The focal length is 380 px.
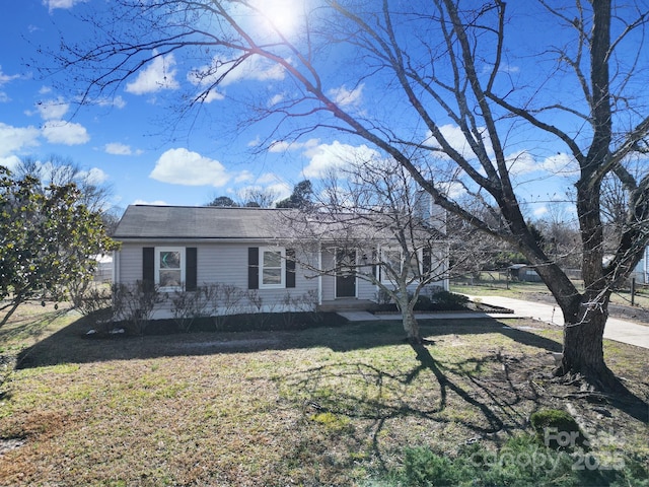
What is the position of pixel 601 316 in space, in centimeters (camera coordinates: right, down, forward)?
(390, 102, 538)

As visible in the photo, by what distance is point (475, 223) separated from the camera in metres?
5.64

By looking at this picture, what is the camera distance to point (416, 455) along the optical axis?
3.44m

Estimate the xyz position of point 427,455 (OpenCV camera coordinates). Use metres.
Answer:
(0.92, 1.89, 3.42)

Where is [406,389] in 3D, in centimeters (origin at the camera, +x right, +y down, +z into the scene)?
(115, 204, 538)

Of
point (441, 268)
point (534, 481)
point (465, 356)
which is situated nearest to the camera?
point (534, 481)

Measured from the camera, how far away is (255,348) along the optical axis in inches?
305

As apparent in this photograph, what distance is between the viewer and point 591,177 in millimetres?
4910

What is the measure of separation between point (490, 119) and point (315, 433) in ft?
16.6

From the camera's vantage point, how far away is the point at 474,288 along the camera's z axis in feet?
71.3

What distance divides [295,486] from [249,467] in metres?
0.49

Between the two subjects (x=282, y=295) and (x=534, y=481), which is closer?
(x=534, y=481)

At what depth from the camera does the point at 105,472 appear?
325 cm

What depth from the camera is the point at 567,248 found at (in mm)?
7773

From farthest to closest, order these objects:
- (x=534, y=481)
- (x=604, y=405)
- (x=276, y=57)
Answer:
(x=276, y=57)
(x=604, y=405)
(x=534, y=481)

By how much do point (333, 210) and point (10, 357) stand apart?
646 centimetres

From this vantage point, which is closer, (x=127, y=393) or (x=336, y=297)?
(x=127, y=393)

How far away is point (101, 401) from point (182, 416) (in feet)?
4.13

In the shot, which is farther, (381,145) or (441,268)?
(441,268)

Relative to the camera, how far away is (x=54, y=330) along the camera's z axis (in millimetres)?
9586

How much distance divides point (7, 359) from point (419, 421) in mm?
7124

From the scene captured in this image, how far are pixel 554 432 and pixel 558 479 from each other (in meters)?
0.71

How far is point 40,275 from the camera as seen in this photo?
5289 millimetres
